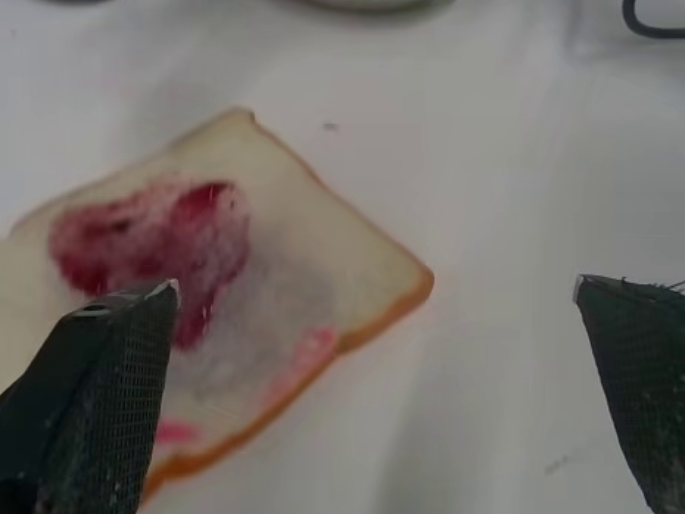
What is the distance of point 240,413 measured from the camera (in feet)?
0.51

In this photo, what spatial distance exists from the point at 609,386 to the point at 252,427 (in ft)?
0.31

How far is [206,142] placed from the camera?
8.50 inches

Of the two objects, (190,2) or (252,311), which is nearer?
(252,311)

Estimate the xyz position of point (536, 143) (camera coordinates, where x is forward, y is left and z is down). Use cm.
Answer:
(25.4, -8.5, -5.0)

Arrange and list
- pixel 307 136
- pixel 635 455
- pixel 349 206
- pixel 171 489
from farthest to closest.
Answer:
pixel 307 136, pixel 349 206, pixel 171 489, pixel 635 455

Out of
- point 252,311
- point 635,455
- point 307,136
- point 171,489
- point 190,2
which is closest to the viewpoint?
point 635,455

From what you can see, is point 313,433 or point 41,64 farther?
point 41,64

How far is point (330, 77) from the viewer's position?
262 mm

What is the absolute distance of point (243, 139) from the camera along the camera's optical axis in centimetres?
21.9

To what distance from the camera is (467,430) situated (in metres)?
0.17

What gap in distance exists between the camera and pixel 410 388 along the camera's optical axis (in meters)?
0.18

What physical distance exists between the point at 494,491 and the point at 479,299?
0.208ft

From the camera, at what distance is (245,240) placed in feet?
0.62

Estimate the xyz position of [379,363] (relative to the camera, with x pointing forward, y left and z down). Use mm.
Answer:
(181, -11, 33)

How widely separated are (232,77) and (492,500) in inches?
7.66

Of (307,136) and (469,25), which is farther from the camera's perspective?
(469,25)

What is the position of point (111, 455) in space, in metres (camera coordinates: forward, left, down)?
(0.071, 0.029, 0.025)

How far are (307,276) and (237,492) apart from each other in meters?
0.07

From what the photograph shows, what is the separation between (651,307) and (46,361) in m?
0.08

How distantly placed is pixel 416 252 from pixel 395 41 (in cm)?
13.1

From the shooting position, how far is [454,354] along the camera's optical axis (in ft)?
0.61

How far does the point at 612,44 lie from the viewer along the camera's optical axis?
311 mm
